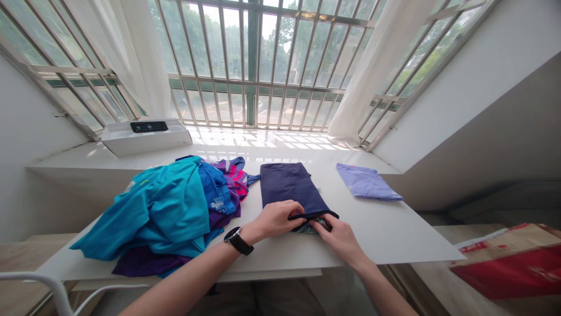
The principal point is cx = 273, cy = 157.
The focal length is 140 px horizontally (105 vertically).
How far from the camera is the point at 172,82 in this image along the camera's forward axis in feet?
3.114

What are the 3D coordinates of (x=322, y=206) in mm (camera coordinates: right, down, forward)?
(152, 200, 419)

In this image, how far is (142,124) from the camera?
797mm

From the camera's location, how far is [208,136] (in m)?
1.252

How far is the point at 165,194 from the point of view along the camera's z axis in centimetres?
31.4

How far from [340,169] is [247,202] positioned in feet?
1.422

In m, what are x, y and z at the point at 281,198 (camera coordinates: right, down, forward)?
(0.027, 0.170, 0.423)

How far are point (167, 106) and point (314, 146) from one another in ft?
3.570

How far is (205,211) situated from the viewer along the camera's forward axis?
12.70 inches

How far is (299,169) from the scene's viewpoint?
0.570 meters

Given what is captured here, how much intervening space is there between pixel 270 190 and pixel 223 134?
39.76 inches

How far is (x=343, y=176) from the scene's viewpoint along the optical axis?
561mm

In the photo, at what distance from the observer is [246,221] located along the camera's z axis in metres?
0.363

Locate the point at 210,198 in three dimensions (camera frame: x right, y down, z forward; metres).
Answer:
(-0.160, 0.137, 0.346)

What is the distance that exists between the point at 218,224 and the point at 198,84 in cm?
108.2

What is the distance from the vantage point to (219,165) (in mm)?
501

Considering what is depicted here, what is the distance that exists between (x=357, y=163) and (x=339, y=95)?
70.1 centimetres
